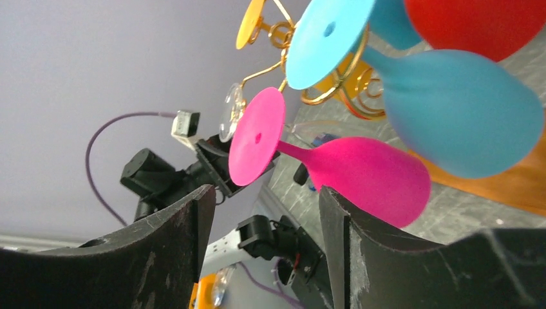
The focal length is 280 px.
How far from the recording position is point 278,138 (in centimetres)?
18.0

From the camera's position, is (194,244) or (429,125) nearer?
(194,244)

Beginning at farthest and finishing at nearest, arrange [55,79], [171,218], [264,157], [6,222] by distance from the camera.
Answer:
[6,222], [55,79], [264,157], [171,218]

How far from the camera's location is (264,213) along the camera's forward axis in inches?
34.72

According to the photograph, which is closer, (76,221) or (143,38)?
(143,38)

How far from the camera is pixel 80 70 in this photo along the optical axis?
0.659 meters

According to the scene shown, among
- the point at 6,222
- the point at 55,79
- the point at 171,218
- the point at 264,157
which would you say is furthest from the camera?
the point at 6,222

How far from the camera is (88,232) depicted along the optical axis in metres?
0.776

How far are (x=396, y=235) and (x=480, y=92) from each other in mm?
160

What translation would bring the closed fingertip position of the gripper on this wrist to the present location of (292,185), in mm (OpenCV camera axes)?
(47, 73, 644)

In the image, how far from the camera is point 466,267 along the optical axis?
37mm

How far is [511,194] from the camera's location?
0.328m

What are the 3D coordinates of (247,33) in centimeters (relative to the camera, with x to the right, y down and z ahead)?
(-3.5, -13.7, 31.8)

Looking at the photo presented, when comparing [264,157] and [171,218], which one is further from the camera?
[264,157]

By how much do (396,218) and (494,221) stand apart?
0.193m

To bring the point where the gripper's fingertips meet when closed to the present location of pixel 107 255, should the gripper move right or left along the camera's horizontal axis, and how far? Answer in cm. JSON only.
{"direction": "left", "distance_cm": 2.8}

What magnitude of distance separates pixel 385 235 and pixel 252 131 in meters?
0.157

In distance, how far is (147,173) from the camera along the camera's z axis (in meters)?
0.441

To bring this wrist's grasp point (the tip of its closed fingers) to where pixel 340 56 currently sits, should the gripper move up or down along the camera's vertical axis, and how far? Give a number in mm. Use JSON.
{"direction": "up", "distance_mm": 64}

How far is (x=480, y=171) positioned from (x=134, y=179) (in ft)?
1.460

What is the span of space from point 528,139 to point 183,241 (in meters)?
0.227

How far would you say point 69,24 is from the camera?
24.64 inches

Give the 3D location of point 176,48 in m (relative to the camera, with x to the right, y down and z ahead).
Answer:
(-0.263, -0.271, 0.721)

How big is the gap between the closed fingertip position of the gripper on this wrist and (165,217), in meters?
0.065

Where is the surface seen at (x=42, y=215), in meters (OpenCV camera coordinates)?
(-0.615, 0.163, 0.722)

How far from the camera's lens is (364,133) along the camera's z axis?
60.5cm

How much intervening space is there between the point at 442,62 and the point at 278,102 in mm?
115
